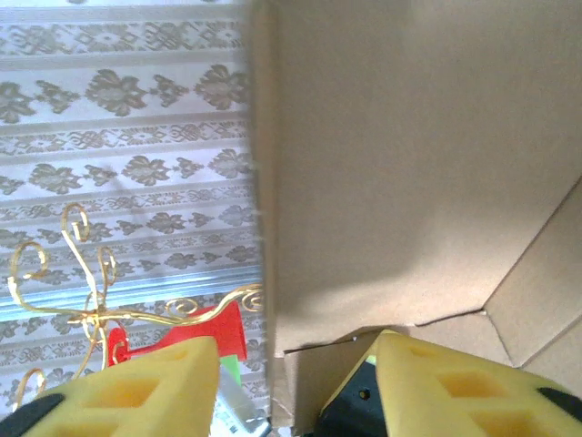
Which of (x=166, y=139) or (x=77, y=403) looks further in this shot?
(x=166, y=139)

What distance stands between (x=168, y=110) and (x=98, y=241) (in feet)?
1.137

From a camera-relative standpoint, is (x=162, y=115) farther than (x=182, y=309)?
No

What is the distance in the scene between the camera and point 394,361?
7.9 cm

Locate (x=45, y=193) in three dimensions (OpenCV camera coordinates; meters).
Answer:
(-0.397, -0.039, 0.561)

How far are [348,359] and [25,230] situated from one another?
65.7cm

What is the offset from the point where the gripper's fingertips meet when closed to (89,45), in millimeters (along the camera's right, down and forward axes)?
(-232, -231, 304)

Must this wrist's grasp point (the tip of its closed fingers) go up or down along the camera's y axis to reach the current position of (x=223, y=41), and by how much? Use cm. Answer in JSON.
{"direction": "up", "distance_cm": 24.5}

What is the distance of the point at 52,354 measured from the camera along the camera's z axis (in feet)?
2.439

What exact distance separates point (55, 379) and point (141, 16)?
0.717m

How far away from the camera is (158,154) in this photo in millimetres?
540

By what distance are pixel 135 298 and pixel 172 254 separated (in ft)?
0.500

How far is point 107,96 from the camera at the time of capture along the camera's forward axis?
451mm

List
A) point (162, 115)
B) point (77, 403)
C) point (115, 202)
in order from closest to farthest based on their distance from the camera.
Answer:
point (77, 403) < point (162, 115) < point (115, 202)

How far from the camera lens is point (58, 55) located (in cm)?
40.1

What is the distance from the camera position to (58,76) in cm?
41.8

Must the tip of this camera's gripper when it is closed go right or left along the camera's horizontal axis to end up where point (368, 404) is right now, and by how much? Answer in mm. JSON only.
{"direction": "right", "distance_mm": 35}

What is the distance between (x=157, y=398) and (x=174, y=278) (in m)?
0.810

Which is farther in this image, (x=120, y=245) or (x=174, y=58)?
(x=120, y=245)

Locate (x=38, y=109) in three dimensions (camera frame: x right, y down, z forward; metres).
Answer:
(-0.325, -0.138, 0.447)

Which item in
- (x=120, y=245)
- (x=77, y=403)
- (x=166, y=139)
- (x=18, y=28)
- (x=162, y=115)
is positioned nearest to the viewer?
(x=77, y=403)

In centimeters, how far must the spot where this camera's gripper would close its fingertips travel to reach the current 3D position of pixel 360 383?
9.8

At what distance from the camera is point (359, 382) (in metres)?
0.174

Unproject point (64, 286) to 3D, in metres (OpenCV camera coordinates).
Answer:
(-0.510, 0.151, 0.781)

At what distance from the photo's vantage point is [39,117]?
17.98 inches

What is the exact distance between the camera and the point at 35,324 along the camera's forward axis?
777mm

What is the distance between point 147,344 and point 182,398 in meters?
0.796
